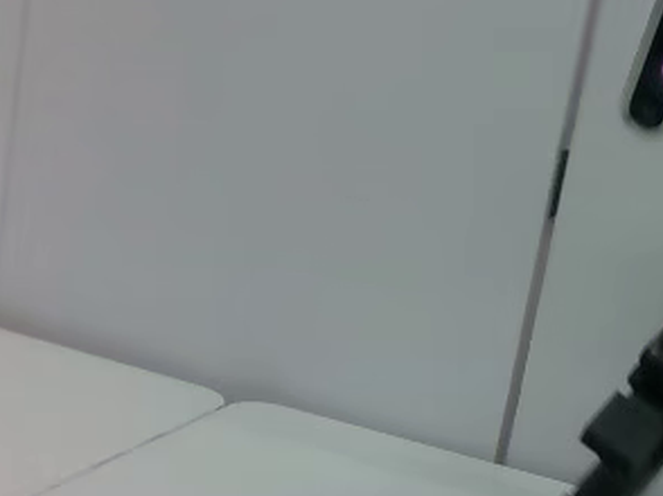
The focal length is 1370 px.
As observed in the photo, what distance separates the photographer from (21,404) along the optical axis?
79.3cm

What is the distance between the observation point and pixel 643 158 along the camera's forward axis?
2.554 feet

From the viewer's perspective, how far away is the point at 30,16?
0.908m

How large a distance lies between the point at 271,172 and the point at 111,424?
7.41 inches

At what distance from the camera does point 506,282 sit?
2.679ft

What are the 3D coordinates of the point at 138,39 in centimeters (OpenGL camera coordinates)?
(-12.1, 13.1, -88.3)

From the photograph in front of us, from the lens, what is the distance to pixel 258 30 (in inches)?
33.63

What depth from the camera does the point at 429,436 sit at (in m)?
0.846

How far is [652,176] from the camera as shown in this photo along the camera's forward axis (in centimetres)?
77.8

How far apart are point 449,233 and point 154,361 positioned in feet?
0.730

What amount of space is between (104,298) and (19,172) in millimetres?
101

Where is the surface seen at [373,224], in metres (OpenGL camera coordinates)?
(0.026, 0.015, -0.842)

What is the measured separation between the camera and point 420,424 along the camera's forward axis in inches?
33.34

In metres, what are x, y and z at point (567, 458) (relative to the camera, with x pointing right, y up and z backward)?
(0.142, -0.127, -0.816)

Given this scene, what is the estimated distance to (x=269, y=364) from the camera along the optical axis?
88.0 cm

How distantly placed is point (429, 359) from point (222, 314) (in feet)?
0.464

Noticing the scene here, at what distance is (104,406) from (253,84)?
0.217 m

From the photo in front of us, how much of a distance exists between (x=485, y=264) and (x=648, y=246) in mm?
97
